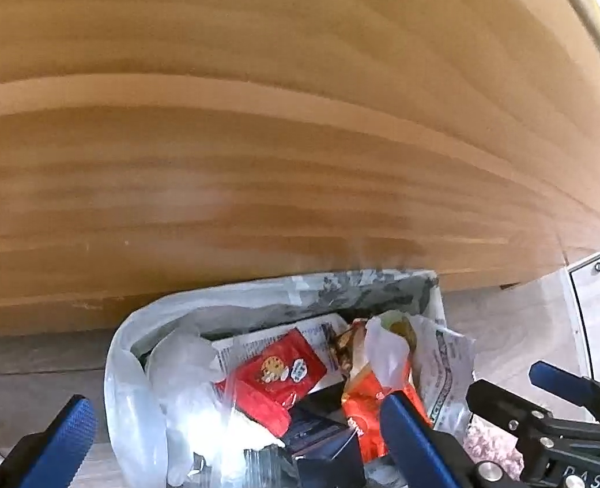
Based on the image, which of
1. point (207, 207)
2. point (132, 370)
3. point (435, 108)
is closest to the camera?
point (435, 108)

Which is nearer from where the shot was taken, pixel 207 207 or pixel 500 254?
pixel 207 207

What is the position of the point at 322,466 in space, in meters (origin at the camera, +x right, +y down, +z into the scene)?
(0.024, 0.170, 0.237)

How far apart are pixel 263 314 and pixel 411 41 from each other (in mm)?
213

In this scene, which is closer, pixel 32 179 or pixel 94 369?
pixel 32 179

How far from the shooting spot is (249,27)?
2.74 inches

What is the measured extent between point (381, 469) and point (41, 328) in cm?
33.3

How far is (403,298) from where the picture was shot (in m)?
0.328

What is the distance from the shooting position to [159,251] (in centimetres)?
15.7

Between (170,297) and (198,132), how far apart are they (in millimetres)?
115

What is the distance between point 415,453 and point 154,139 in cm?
11.5

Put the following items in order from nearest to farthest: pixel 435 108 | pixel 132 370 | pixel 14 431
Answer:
pixel 435 108, pixel 132 370, pixel 14 431

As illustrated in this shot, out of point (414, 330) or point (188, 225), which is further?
point (414, 330)

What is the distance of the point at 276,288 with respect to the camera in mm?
224

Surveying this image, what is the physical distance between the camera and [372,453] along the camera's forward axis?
0.858 feet

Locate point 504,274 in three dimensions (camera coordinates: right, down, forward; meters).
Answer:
(0.313, 0.033, 0.474)

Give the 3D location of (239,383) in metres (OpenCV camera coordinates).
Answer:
(-0.045, 0.107, 0.256)

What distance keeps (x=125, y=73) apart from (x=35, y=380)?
356 millimetres

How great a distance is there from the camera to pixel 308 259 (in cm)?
21.6

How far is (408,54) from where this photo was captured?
86mm

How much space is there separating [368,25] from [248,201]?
0.272ft

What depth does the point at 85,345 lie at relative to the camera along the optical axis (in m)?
0.314

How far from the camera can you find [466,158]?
0.474 ft
